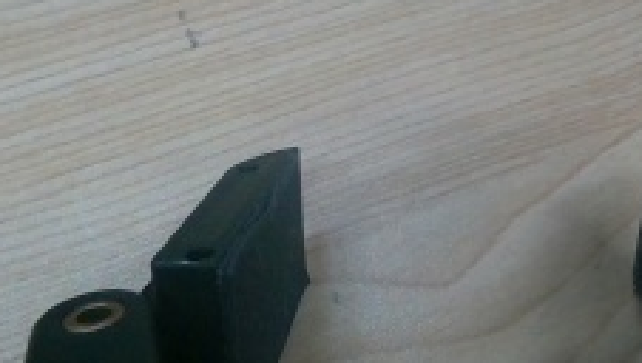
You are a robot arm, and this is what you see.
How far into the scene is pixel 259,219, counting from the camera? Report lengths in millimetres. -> Pixel 259,219 is at a depth of 79 mm.
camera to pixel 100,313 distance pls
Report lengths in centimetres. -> The estimated depth of pixel 100,313 from the camera is 7.2 cm.
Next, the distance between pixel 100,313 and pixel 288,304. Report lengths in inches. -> A string stretched from pixel 100,313 to pixel 288,304 would measure 1.1 in.
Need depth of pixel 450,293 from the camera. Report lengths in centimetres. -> The distance between the lens and pixel 450,293 is 10.4 cm.
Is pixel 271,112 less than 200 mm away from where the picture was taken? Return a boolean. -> true
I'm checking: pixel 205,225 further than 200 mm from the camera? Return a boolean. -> false
